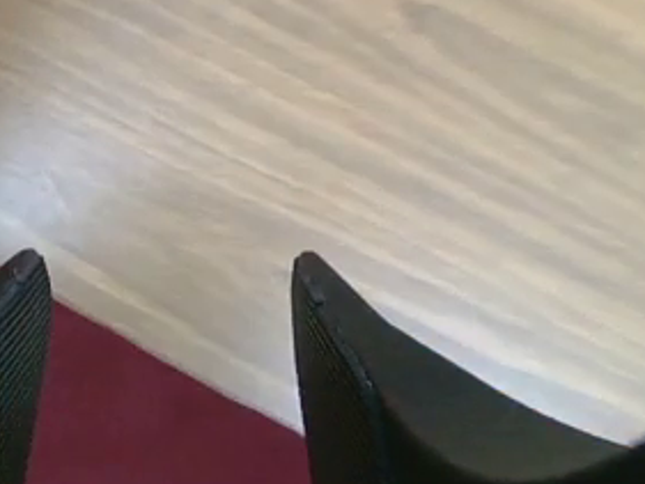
(1) When you look at this picture and think about how far things are from the camera, which would you say is nearer, pixel (457, 459) or pixel (409, 131)?
Solution: Pixel (457, 459) is in front.
(2) Work out how far pixel (577, 354) is from the camera's viewpoint. (Unit: cm) A rough figure will do.
Solution: The camera is 30 centimetres from pixel (577, 354).
(3) how far pixel (336, 157) from pixel (389, 21)
(Unit: cm) A rough figure will do.
Solution: roughly 5 centimetres
(4) how about pixel (262, 319), is it farther than 10 centimetres from the camera
Answer yes or no.
Solution: yes
(5) Find the distance between pixel (336, 157) and the camera. (Unit: cm) A rough figure will do.
Solution: 28 centimetres.
(6) How far does pixel (177, 216) lie from the point of view of this shot (cm)? A rough figure will do.
Solution: Close to 27 centimetres.
(7) How far is pixel (389, 21) from me, looking through this camera (cm)? A rough figure will do.
Solution: About 28 centimetres from the camera.
